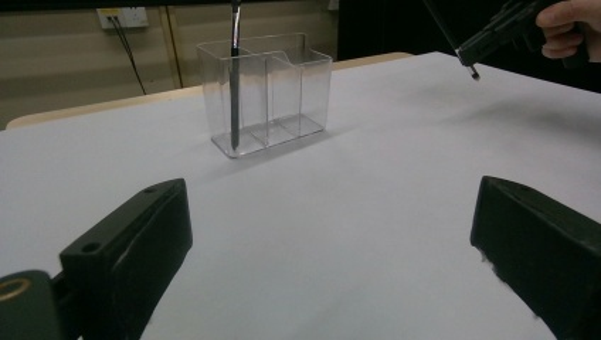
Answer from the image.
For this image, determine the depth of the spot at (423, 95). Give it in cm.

48.0 cm

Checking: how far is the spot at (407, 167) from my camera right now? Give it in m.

0.311 m

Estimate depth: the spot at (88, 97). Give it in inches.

49.0 in

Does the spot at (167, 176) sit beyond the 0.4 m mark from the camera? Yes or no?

No

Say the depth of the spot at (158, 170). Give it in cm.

29.4 cm

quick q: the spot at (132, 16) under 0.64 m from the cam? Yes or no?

No

